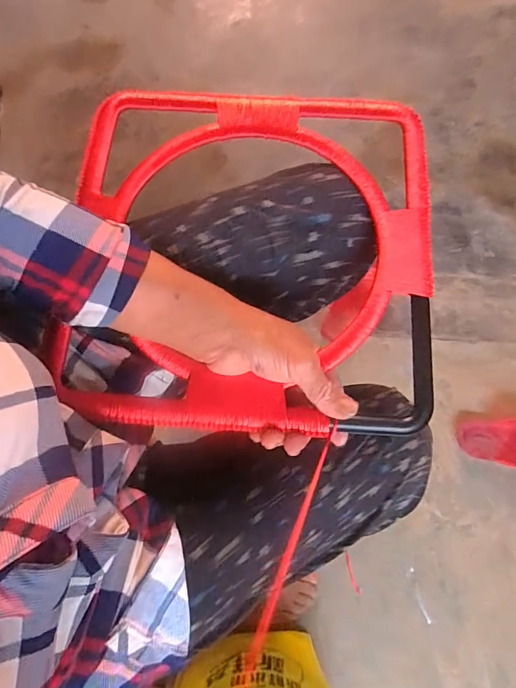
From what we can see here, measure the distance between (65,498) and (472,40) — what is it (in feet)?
4.630

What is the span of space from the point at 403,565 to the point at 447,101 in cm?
107.8

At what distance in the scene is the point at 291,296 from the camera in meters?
0.409

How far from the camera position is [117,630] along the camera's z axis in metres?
0.302

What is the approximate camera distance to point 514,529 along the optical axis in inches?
29.20

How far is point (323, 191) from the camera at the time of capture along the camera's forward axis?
376 millimetres

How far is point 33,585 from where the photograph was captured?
0.759ft

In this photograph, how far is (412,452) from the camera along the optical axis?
40.9cm

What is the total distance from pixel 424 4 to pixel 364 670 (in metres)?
1.553

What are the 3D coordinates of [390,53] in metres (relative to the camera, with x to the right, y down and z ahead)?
(0.363, -0.799, 1.062)

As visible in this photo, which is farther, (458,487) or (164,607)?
(458,487)

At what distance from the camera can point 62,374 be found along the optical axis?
347mm

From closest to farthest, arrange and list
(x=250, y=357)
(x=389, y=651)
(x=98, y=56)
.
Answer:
1. (x=250, y=357)
2. (x=389, y=651)
3. (x=98, y=56)

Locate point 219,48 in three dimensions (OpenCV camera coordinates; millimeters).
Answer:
(-105, -798, 1037)

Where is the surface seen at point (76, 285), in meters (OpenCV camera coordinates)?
(-0.135, -0.045, 0.301)

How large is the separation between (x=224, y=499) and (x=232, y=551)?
1.52 inches

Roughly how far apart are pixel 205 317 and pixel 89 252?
0.099 metres

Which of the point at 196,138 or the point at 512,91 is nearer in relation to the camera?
the point at 196,138

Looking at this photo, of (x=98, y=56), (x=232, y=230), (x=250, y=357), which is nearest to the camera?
(x=250, y=357)

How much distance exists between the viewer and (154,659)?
32.1 centimetres

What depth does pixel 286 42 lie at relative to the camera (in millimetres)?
1045

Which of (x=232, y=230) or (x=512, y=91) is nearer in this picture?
(x=232, y=230)

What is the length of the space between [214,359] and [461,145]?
99.2 cm
